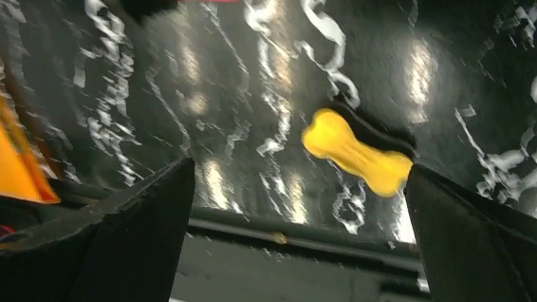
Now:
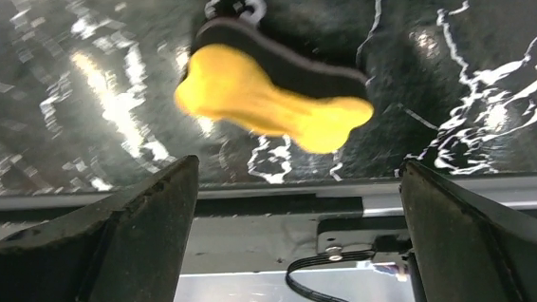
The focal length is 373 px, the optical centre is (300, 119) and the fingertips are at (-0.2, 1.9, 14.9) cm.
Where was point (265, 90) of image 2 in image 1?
[352, 142]
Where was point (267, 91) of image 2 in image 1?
[352, 142]
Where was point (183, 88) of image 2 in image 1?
[309, 135]
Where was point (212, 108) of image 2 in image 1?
[322, 149]
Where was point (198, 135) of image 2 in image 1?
[308, 179]
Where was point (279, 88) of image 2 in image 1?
[359, 141]
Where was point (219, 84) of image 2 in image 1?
[328, 134]
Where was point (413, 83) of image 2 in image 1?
[447, 159]
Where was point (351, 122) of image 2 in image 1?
[399, 172]
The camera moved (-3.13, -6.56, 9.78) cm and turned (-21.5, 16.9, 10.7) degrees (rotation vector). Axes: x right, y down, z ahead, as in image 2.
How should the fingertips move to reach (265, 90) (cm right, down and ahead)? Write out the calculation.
Same point in image 1: (352, 142)
Lens distortion: small
Without the rotation = (352, 142) rotated by (21.5, -16.9, -10.7) degrees = (230, -2)
Shift in y = -2 - 90 = -92 px
Pixels from centre = -2 - 119 = -121 px
Depth = (focal length * move down - pixels from centre * move ahead) / shift = (373 * (-6.56) - (-121) * 9.78) / (-92) = (-2446.88 - (-1183.38)) / (-92) = -1263.5 / (-92) = 13.7 cm
Right of the camera = (x - centre x) * depth / focal length = (265 - 300) * 13.7 / 373 = -1.3 cm
Down from the camera = (y - centre y) * depth / focal length = (90 - 119) * 13.7 / 373 = -1.1 cm
From the fingertips = (right, down, depth) - fingertips = (-1.3, -1.1, 13.7) - (-0.2, 1.9, 14.9) = (-1.1, -3.0, -1.2) cm
Would closing now pinch that exact spot? no
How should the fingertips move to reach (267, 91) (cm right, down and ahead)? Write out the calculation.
Same point in image 1: (352, 142)
Lens distortion: small
Without the rotation = (352, 142) rotated by (21.5, -16.9, -10.7) degrees = (230, -2)
Shift in y = -2 - 91 = -93 px
Pixels from centre = -2 - 119 = -121 px
Depth = (focal length * move down - pixels from centre * move ahead) / shift = (373 * (-6.56) - (-121) * 9.78) / (-93) = (-2446.88 - (-1183.38)) / (-93) = -1263.5 / (-93) = 13.6 cm
Right of the camera = (x - centre x) * depth / focal length = (267 - 300) * 13.6 / 373 = -1.2 cm
Down from the camera = (y - centre y) * depth / focal length = (91 - 119) * 13.6 / 373 = -1.0 cm
From the fingertips = (right, down, depth) - fingertips = (-1.2, -1.0, 13.6) - (-0.2, 1.9, 14.9) = (-1.0, -2.9, -1.3) cm
Would closing now pinch that exact spot? no
